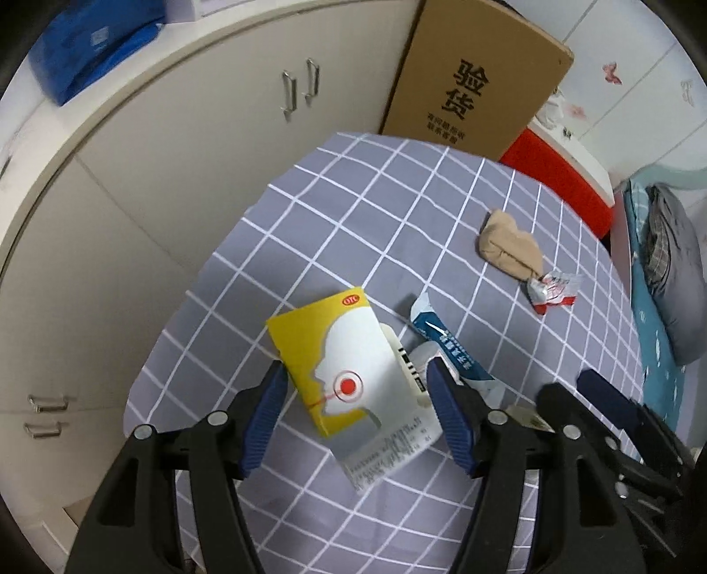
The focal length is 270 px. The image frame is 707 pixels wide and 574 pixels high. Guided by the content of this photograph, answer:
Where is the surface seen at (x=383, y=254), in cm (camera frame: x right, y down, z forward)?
(2.0, -2.9, 19.1)

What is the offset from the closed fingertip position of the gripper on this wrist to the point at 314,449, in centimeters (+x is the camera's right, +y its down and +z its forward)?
(-2.6, 6.2, 1.9)

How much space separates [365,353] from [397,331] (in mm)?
68

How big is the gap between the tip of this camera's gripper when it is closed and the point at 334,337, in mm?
23

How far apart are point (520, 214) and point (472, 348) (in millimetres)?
150

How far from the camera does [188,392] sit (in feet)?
0.479

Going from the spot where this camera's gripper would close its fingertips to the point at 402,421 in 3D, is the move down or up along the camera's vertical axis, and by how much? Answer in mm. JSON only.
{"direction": "down", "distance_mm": 20}

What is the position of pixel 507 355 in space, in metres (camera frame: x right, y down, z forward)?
(0.119, 0.047, 0.185)

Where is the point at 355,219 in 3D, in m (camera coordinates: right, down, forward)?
(0.000, -0.056, 0.194)

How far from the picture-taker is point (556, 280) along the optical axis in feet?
0.628

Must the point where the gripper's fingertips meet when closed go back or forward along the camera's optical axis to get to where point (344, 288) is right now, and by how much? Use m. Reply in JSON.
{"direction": "forward", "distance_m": 0.050}

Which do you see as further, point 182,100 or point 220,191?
point 220,191

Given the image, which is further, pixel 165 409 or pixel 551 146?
pixel 551 146

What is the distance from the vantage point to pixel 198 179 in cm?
35.9

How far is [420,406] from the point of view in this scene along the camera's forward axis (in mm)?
114

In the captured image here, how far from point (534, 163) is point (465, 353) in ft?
4.219

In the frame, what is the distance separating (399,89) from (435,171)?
0.809 meters

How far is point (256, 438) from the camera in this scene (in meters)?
0.072

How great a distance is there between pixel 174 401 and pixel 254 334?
3.00 inches

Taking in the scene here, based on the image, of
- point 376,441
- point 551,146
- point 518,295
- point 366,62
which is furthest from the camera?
point 551,146

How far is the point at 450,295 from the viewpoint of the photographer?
7.49 inches

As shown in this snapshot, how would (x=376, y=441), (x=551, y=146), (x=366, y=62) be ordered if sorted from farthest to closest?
1. (x=551, y=146)
2. (x=366, y=62)
3. (x=376, y=441)

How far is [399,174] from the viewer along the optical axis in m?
0.212

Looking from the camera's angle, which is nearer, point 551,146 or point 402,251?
point 402,251

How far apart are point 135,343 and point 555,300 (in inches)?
26.00

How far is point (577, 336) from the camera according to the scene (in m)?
0.202

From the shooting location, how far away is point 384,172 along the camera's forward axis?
211 millimetres
